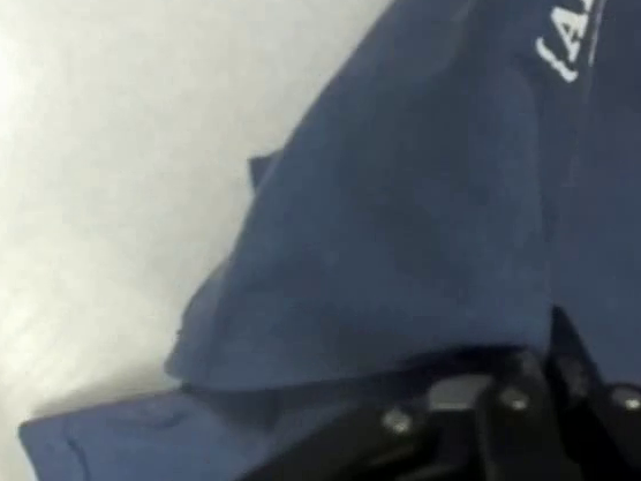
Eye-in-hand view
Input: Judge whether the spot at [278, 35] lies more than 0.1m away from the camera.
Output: Yes
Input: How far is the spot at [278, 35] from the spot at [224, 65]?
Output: Around 0.02m
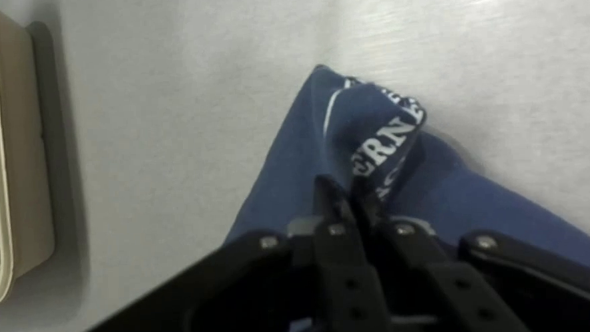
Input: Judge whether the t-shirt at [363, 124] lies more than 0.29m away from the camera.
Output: No
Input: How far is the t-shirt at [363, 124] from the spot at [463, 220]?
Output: Around 0.05m
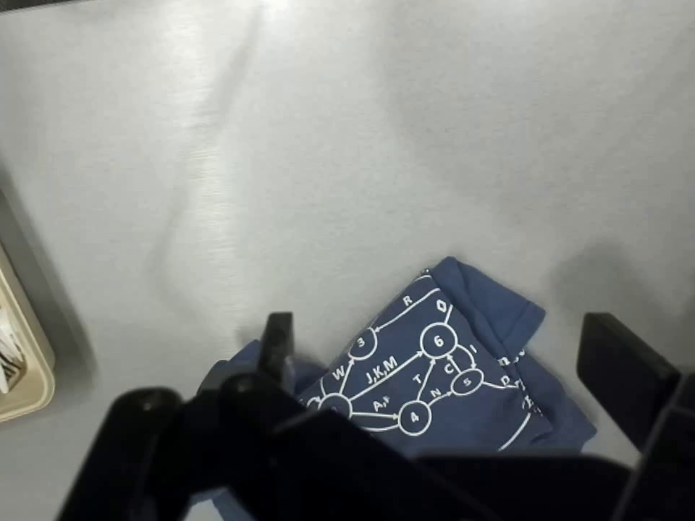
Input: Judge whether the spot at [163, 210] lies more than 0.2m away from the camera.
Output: Yes
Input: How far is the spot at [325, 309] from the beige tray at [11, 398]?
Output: Around 0.28m
